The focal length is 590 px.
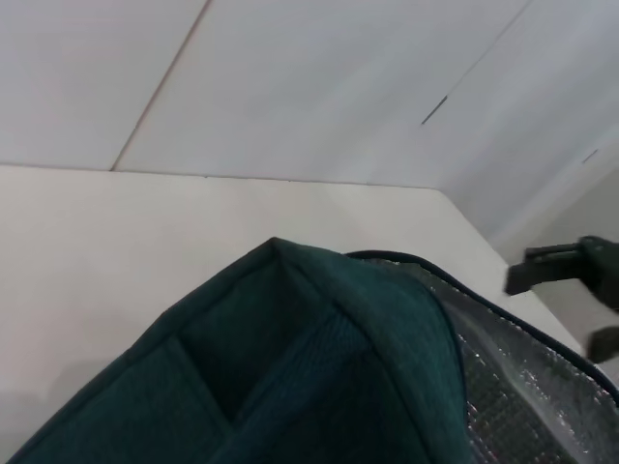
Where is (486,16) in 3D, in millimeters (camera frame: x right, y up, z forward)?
(186, 221, 603)

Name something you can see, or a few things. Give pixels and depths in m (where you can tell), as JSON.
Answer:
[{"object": "pale wall", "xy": [290, 87], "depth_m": 0.519}, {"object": "bag", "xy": [319, 367]}]

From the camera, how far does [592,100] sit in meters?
0.999

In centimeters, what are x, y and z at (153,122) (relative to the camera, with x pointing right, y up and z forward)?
(-11.7, 8.8, 46.1)

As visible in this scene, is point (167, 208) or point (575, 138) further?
point (575, 138)

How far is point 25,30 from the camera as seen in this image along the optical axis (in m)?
0.342

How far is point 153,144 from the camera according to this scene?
1.579 ft

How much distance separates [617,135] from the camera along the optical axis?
4.225ft

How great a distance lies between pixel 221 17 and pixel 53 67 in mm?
117

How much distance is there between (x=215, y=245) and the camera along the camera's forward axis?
498 mm

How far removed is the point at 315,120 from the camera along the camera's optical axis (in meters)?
0.584

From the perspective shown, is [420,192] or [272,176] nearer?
[272,176]

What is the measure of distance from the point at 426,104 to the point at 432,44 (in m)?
0.102

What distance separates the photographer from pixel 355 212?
71.1 centimetres

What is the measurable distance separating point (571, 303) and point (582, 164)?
55.7 cm

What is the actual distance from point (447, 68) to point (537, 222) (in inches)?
40.98

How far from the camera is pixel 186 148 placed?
0.509 meters

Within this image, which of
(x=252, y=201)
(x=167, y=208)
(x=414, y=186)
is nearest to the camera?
(x=167, y=208)
